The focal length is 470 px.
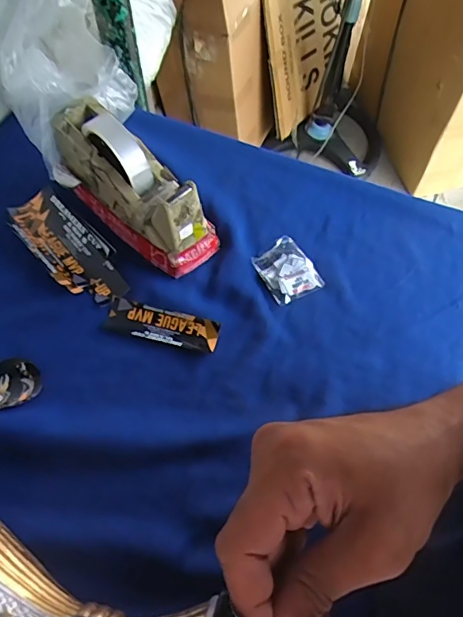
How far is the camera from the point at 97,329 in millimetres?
519

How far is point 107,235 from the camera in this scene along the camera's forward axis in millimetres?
560

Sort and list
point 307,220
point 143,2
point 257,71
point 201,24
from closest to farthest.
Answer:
point 307,220, point 143,2, point 201,24, point 257,71

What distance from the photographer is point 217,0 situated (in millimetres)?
1128

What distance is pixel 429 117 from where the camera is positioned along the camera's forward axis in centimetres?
133.1

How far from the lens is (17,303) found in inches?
20.92

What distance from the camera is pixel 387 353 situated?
19.95 inches

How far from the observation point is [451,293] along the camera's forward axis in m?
0.541

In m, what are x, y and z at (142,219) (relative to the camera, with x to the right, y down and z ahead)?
(-0.098, -0.098, 0.519)

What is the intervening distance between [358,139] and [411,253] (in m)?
1.236

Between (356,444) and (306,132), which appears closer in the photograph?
(356,444)

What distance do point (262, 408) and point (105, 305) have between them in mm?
209

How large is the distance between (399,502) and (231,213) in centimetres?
43.6

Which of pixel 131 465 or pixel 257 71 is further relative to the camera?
pixel 257 71

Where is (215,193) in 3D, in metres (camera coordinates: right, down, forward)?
(-0.021, -0.146, 0.597)

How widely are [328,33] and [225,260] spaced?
4.438 feet

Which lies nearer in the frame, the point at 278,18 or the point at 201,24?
the point at 201,24

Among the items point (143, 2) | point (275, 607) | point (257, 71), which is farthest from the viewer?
point (257, 71)

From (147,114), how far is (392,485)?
0.641m

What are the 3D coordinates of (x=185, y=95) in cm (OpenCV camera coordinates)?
(-13.4, -61.4, 136.6)

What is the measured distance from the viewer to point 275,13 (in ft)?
4.411

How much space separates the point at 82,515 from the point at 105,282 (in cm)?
24.6

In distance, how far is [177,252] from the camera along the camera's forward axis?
52.6 centimetres
